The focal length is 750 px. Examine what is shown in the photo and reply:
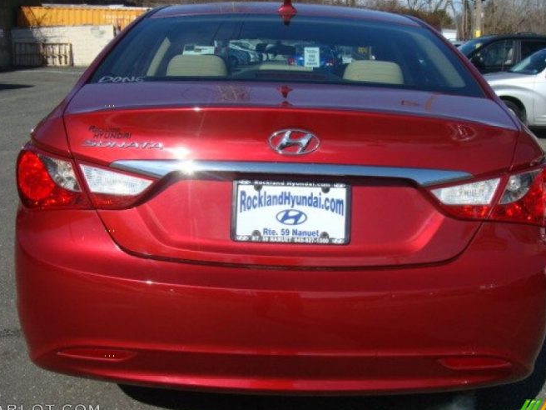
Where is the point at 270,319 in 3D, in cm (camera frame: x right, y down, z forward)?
(-1, 35, 232)

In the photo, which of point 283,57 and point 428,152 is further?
point 283,57

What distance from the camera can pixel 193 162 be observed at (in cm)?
234

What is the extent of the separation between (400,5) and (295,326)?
51.1 meters

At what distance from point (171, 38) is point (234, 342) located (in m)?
1.76

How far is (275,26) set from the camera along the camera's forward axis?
11.8ft

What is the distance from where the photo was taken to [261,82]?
284cm

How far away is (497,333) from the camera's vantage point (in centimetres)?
243

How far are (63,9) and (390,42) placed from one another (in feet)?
120

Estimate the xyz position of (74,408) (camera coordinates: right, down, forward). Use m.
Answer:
(-0.80, 0.82, 3.03)

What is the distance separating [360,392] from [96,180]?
3.55 ft

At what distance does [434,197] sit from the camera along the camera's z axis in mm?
2384

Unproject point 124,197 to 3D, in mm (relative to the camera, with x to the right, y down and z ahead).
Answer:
(-472, -23, 2384)

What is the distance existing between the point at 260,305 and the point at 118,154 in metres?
0.65

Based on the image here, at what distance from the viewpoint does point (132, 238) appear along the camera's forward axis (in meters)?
2.37

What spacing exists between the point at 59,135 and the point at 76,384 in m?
1.25

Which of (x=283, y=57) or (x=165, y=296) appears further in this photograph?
(x=283, y=57)

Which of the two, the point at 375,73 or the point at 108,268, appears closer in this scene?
the point at 108,268

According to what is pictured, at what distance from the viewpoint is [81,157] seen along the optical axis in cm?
241

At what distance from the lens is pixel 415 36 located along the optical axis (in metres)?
3.65

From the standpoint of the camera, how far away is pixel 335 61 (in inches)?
135
